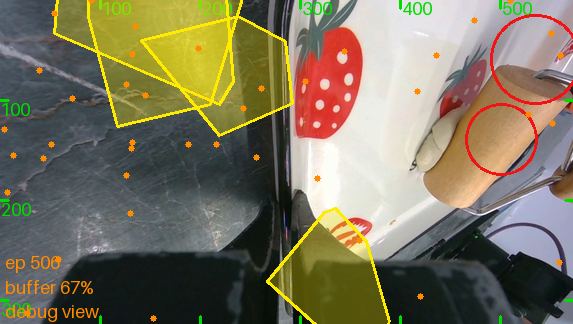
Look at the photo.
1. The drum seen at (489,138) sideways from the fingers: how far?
12.5 cm right to line up with the drum seen at (489,138).
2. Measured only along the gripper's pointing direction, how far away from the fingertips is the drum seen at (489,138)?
Around 4.5 cm forward.
